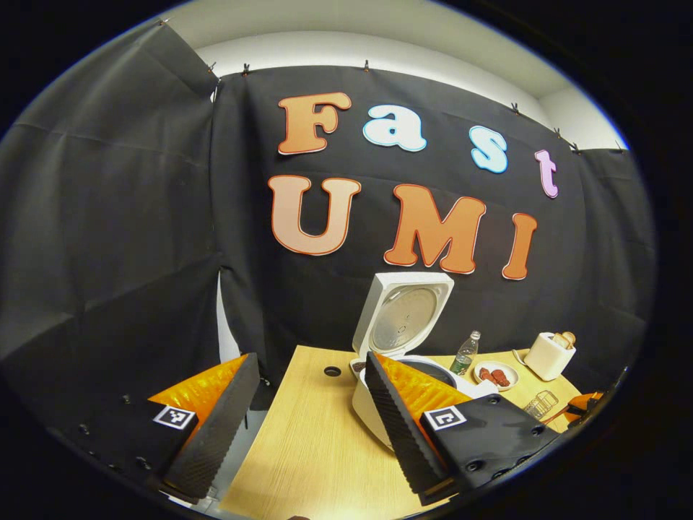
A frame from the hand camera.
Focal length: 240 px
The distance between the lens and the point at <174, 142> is 48.4 centimetres.
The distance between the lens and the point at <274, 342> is 102.8 centimetres.
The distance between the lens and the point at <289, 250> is 84.3 centimetres.
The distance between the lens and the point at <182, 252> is 57.7 centimetres.
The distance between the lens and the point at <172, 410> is 5.3 centimetres.
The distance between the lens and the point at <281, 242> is 83.7 centimetres.
